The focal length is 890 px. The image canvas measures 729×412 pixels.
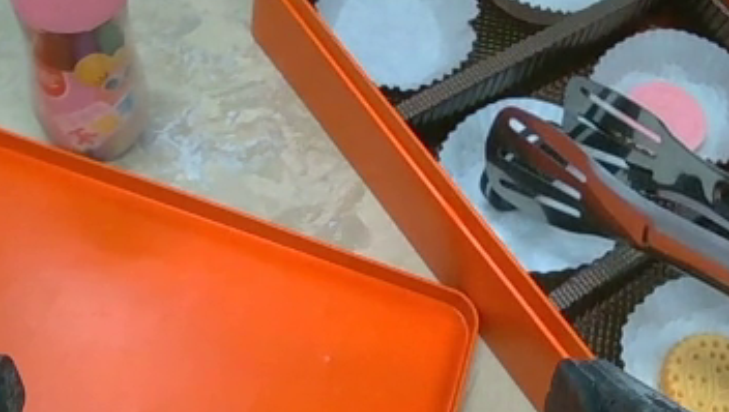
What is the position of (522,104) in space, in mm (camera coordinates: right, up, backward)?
(75, 48, -425)

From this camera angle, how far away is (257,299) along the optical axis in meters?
0.38

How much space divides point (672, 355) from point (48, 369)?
263mm

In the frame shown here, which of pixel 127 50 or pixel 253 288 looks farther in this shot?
pixel 253 288

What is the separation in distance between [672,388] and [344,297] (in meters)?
0.14

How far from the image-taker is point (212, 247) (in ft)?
1.28

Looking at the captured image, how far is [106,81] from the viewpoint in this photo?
0.35m

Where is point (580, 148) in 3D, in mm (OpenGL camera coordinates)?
(86, 23, -355)

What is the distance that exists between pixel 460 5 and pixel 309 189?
12.1cm

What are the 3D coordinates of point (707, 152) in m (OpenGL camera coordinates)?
(0.168, 0.026, -0.438)

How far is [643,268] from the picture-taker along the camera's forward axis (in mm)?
395

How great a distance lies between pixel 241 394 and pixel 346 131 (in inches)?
5.05

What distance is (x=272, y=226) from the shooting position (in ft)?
1.27

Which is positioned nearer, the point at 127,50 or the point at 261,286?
the point at 127,50

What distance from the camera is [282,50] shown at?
0.43 metres

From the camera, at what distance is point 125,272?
1.238 ft

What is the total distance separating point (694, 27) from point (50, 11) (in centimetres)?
31.5

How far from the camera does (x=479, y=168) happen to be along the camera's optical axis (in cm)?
41.5

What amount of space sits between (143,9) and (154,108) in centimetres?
6.0

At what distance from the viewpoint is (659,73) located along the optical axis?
1.500 ft
